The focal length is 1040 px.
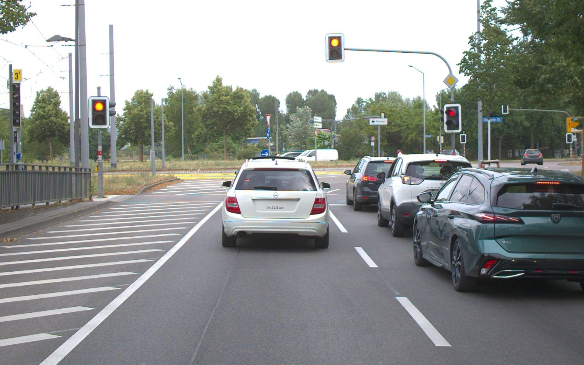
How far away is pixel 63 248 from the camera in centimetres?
1670

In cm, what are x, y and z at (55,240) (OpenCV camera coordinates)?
(-402, 106, 1787)

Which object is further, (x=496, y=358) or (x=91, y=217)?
(x=91, y=217)

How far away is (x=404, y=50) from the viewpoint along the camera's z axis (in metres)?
36.2

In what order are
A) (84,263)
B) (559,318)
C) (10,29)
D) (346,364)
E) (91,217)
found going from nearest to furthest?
1. (346,364)
2. (559,318)
3. (84,263)
4. (10,29)
5. (91,217)

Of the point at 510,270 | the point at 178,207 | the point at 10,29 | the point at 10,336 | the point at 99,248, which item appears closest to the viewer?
the point at 10,336

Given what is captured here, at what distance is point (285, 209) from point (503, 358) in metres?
8.35

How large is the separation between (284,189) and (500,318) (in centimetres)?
665

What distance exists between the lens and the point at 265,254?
16262 mm

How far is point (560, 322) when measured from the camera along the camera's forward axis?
10.0 m

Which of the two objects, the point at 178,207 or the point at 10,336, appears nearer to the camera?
the point at 10,336

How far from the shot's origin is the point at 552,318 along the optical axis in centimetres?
1020

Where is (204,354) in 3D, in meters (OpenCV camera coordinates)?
(-0.66, 1.35, 8.06)

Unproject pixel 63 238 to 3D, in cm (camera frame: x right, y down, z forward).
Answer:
(-404, 105, 1855)

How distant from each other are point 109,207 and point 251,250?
1159 centimetres

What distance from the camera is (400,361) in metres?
7.99

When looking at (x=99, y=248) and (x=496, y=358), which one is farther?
(x=99, y=248)

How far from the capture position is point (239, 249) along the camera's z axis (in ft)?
55.2

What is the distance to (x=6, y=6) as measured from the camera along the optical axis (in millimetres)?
19547

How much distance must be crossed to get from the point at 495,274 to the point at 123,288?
423 cm

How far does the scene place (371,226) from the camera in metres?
22.4

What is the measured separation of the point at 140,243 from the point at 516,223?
8053mm

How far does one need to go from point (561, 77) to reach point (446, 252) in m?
30.5
